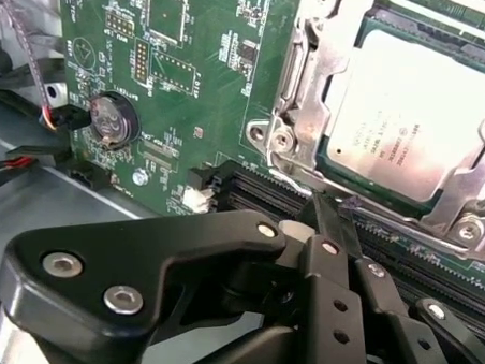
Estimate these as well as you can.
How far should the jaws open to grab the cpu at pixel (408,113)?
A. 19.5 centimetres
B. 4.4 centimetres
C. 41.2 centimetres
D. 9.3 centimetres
B
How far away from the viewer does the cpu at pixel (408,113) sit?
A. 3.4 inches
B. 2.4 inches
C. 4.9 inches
C
